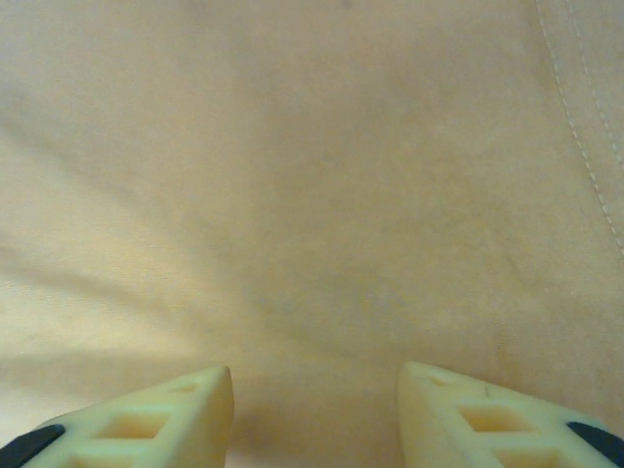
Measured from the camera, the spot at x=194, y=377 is 0.083 m away.
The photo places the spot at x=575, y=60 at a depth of 0.094 m.
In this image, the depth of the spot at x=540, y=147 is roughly 0.098 m.
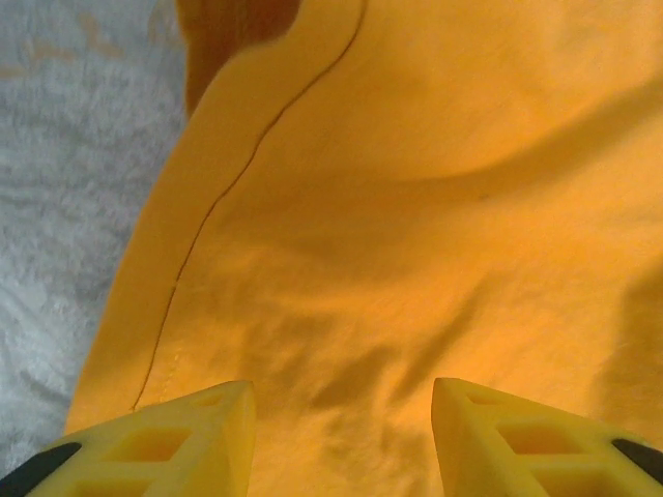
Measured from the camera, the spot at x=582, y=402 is 0.156 m away.
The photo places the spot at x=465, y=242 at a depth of 0.131 m.
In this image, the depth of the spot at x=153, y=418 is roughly 0.072 m.
